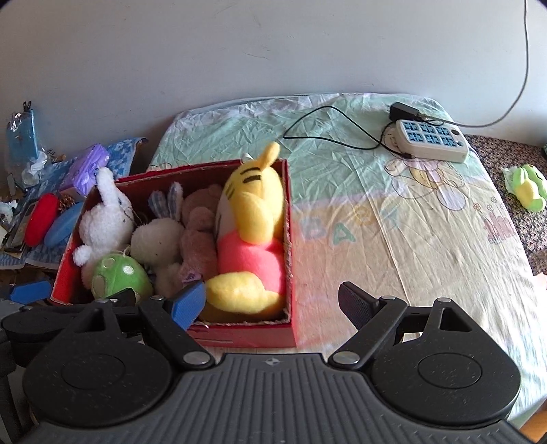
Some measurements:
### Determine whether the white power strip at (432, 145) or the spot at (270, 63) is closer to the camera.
the white power strip at (432, 145)

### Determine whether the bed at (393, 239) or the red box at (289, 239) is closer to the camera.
the red box

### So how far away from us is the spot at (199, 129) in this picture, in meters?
0.573 meters

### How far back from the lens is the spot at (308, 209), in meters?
0.402 meters

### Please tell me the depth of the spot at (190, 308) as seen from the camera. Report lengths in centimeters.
10.7 centimeters

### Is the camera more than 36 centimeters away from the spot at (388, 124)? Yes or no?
yes

